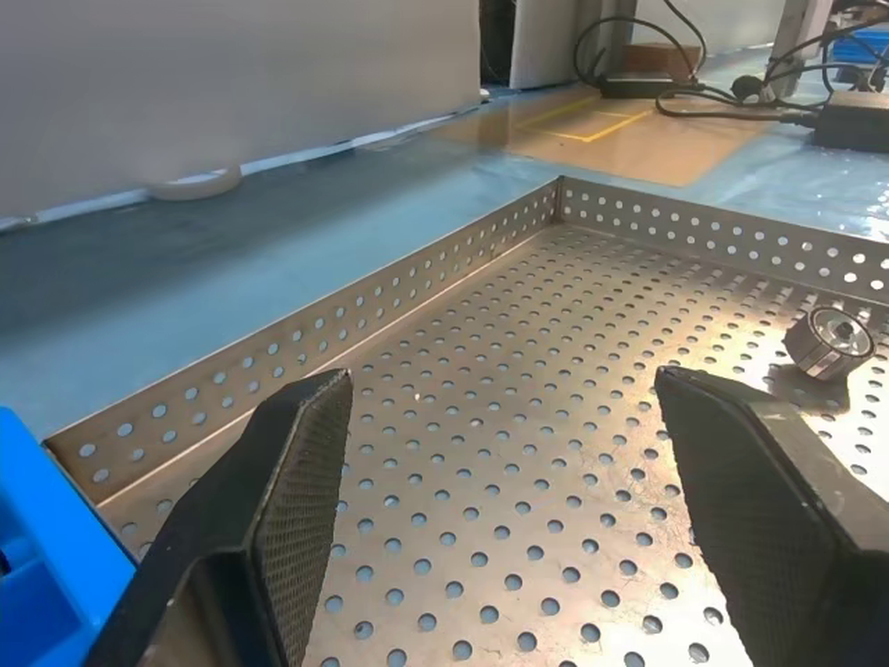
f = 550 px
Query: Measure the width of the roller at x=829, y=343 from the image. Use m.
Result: approx. 0.039 meters
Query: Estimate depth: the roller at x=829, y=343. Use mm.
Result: approx. 277 millimeters
